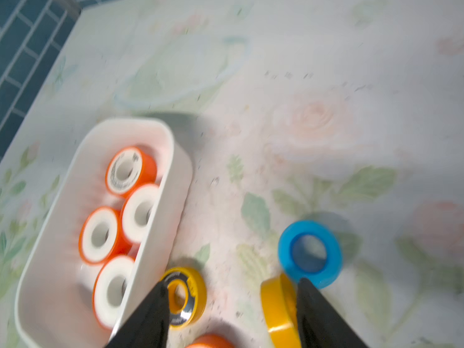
[request] Should you shift left or right to be lined up with the blue roll at pixel (310,254)?
[a] left [b] right
[reply] [b]
[request] Distance from the jaw tips to the blue roll at pixel (310,254) along the approach axis?
[a] 3.5 inches [b] 6.5 inches [c] 11.8 inches
[reply] [a]
